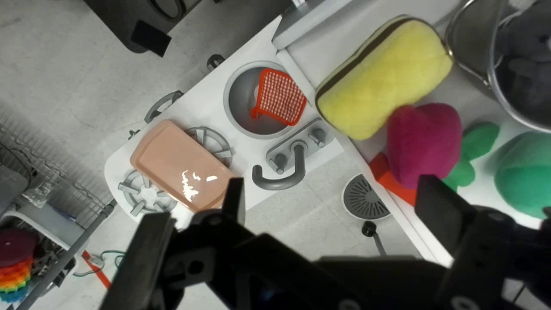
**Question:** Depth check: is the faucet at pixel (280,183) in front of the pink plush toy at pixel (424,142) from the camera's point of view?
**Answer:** No

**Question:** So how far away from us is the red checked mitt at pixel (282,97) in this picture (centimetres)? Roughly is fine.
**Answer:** Roughly 66 cm

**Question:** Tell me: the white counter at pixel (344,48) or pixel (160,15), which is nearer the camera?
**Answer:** The white counter at pixel (344,48)

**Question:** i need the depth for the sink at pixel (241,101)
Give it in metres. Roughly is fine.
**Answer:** Roughly 0.68 m

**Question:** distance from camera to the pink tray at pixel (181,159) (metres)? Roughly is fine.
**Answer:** Roughly 0.69 m

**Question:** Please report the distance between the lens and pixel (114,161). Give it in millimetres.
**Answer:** Roughly 735 mm

